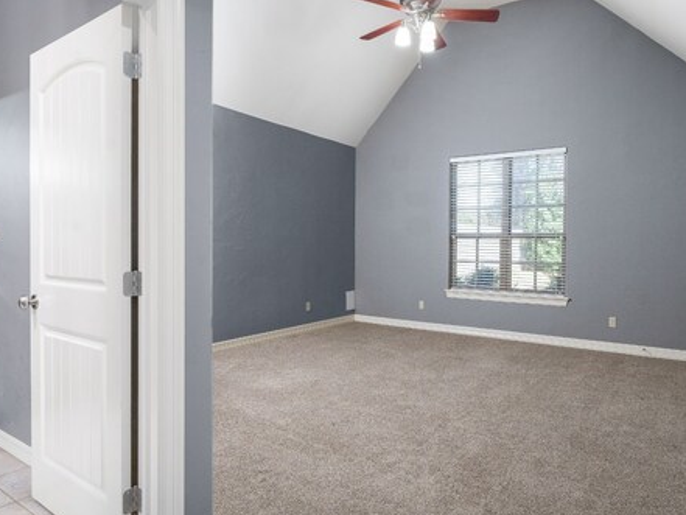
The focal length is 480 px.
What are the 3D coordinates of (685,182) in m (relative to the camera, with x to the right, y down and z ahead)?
(3.45, -0.75, 4.56)

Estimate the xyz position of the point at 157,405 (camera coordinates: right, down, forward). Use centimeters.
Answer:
(-63, 50, 173)

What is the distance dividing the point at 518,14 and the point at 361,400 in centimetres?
481

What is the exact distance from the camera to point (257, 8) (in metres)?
4.42

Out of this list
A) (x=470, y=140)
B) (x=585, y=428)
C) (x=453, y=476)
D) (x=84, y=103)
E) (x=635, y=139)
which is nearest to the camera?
(x=84, y=103)

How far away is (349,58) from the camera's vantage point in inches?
220

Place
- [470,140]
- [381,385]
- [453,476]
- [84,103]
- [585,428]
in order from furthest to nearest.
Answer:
[470,140], [381,385], [585,428], [453,476], [84,103]

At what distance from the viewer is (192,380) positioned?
1.85 m

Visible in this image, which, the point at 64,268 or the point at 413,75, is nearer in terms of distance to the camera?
the point at 64,268

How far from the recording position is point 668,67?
4.58 m

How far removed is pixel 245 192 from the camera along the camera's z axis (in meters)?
5.49

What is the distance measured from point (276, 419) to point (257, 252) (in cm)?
269

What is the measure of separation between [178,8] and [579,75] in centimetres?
485

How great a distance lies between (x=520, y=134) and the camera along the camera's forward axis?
5.53 metres

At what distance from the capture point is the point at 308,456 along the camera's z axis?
2696 mm

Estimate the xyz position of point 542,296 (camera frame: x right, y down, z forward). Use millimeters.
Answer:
(2309, 446, 5412)

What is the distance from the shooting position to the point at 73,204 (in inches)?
79.3

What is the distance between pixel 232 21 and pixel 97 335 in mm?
3563

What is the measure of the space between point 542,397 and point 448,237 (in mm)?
2886

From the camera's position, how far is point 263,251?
18.8 ft

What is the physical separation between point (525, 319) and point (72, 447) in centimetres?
475

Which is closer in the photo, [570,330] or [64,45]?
[64,45]

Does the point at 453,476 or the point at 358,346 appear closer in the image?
the point at 453,476
